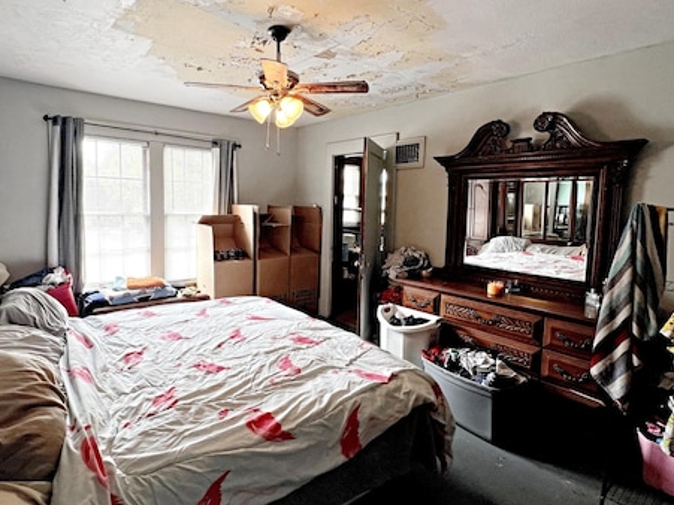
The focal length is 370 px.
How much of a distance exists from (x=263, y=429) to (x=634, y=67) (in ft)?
10.3

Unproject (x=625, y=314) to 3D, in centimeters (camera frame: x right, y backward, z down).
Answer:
(141, -200, 30)

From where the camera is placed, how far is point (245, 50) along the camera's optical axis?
2436mm

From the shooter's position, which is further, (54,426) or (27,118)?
(27,118)

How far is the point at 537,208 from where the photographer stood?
3078 millimetres

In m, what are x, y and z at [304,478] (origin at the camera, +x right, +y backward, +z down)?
(-0.13, -1.40, 0.84)

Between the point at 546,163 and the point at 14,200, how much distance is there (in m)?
4.46

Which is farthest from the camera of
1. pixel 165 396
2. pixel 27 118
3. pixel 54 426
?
pixel 27 118

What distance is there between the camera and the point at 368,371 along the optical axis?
1877 mm

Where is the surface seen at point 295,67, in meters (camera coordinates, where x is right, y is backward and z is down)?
(-0.35, -2.82, -1.45)

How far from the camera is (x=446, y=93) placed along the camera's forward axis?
3.51 metres

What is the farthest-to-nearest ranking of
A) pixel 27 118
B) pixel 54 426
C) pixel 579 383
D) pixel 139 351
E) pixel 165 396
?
pixel 27 118 > pixel 579 383 > pixel 139 351 > pixel 165 396 > pixel 54 426

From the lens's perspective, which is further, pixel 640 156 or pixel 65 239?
pixel 65 239

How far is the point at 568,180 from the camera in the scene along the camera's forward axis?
2.89 m

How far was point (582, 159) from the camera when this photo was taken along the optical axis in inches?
109

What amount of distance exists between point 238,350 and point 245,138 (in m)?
3.19

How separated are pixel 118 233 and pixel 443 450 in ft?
11.7

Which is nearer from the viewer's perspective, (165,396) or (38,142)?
(165,396)

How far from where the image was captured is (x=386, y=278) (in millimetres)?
3930

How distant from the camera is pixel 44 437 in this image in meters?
1.05

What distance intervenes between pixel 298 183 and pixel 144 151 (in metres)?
2.00

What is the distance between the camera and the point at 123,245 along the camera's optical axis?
3.76 meters

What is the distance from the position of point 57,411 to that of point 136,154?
328cm
